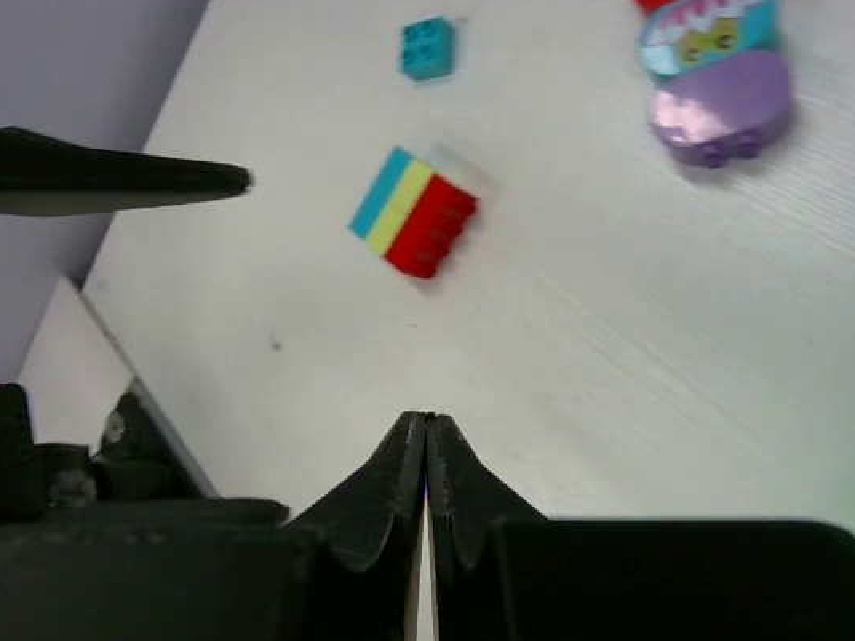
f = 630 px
Tell me the width of the red lego @ (441, 211) in the real world.
A: 0.02 m
B: 0.01 m
C: 0.03 m
D: 0.06 m
C
Sanity check: how long is the red lego @ (441, 211) really?
A: 0.04 m
B: 0.02 m
C: 0.01 m
D: 0.06 m
D
Check whether the width of the blue lego @ (427, 40) is under 0.07 m.
A: No
B: Yes
B
What's the depth of the red lego @ (441, 211) in this frame?
A: 0.39 m
B: 0.19 m
A
